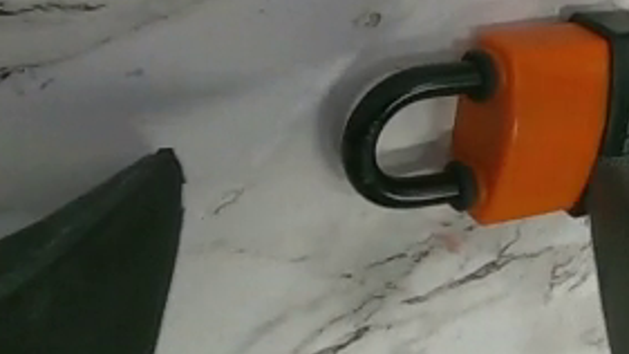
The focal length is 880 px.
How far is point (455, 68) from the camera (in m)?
0.177
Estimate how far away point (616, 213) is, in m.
0.134
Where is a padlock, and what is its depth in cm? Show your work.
Location: (560, 97)
Opposite edges: (496, 28), (517, 217)
Size in pixels = √((517 - 496)² + (217 - 28)²) = 190 px
Actual size ≈ 4.2 cm
Depth = focal length × actual size / size in pixels = 880 × 4.2 / 190 = 19.5 cm
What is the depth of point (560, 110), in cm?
18.2
